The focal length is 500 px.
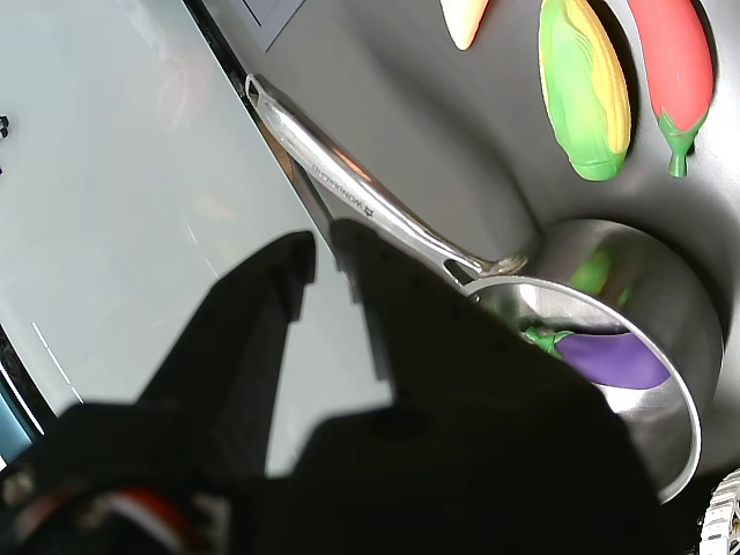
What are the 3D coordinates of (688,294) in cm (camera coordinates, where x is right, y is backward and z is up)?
(19.8, -24.3, -0.8)

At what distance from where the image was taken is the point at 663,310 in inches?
8.98

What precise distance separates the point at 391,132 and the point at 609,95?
228 millimetres

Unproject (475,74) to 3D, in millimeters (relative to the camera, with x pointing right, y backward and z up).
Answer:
(84, -322, 147)

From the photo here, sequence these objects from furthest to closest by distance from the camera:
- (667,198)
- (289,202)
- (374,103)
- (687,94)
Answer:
(289,202)
(374,103)
(667,198)
(687,94)

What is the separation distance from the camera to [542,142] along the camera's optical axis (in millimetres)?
312

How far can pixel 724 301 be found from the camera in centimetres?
25.5

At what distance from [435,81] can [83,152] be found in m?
0.379

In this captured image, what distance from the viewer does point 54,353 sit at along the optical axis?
0.455 m

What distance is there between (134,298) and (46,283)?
0.351 ft

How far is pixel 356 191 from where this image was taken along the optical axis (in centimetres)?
31.5

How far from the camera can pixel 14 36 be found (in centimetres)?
40.1

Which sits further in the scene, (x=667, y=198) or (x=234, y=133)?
(x=234, y=133)

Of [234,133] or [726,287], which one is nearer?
[726,287]

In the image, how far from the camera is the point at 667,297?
23.5 centimetres

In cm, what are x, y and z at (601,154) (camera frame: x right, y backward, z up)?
(13.7, -24.5, 7.1)

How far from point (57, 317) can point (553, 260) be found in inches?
18.85

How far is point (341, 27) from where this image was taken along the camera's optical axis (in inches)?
15.23

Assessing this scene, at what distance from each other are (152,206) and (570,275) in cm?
43.1

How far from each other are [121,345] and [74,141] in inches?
9.21

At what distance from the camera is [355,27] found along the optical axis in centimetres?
37.7

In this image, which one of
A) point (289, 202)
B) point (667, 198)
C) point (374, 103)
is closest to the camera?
point (667, 198)

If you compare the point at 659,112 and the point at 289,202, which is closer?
the point at 659,112
